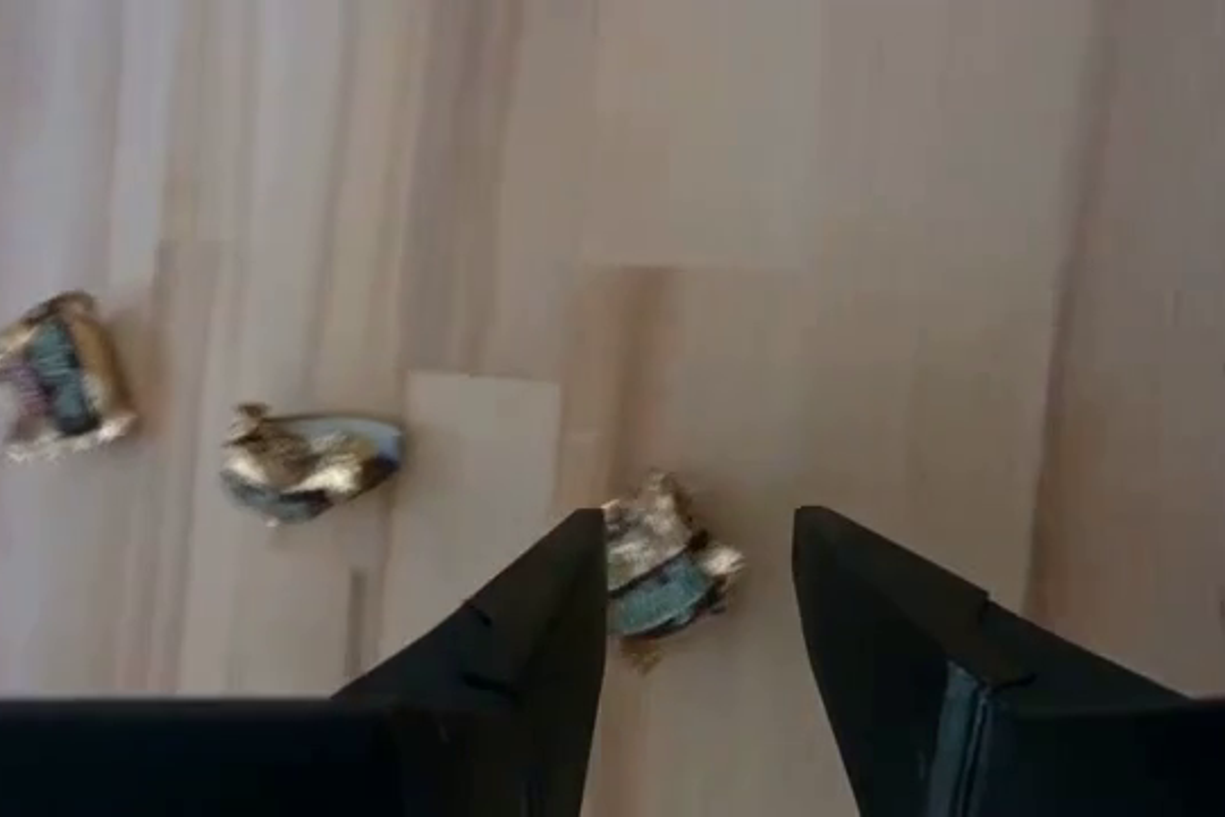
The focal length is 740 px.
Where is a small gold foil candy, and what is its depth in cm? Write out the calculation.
Position in the image: (41, 366)
Edge pixels: (22, 317), (75, 447)
Size in pixels = √((75 − 22)² + (447 − 317)²) = 140 px
True size ≈ 4.0 cm
Distance from the camera = focal length × true size ÷ size in pixels = 740 × 4.0 ÷ 140 = 21.1 cm
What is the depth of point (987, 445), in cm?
12.8
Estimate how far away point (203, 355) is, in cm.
20.4
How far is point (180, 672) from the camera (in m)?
0.205
